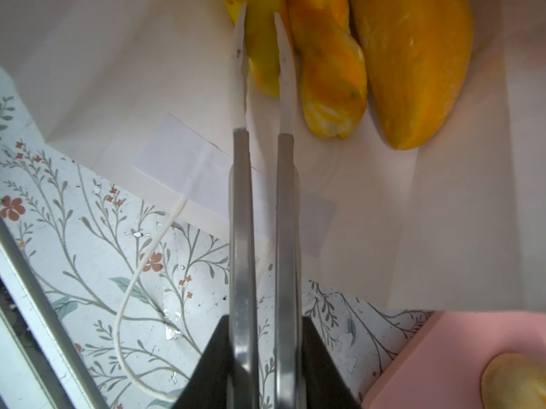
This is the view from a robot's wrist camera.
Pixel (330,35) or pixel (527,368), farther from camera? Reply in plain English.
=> Pixel (527,368), I'd say.
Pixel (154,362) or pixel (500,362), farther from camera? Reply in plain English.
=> Pixel (500,362), I'd say.
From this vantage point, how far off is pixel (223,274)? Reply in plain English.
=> Somewhere near 17.5 cm.
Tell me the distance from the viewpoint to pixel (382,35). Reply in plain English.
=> About 14.3 cm.
